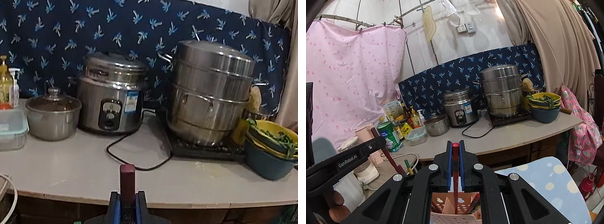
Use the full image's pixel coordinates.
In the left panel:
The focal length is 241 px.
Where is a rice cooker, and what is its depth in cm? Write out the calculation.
Pixel: (113, 93)
Endpoints: (77, 90), (143, 98)
Apparent size = √((143 − 77)² + (98 − 90)²) = 66 px
Actual size ≈ 23.0 cm
Distance = focal length × actual size / apparent size = 241 × 23.0 / 66 = 84.0 cm
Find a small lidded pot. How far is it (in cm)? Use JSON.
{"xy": [53, 114], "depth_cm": 71.6}
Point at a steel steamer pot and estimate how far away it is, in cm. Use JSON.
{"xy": [209, 97], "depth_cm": 69.1}
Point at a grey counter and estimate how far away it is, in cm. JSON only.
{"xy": [166, 179], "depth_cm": 65.6}
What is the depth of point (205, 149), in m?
0.77
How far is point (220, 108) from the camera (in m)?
0.70
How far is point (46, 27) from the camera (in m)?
0.92
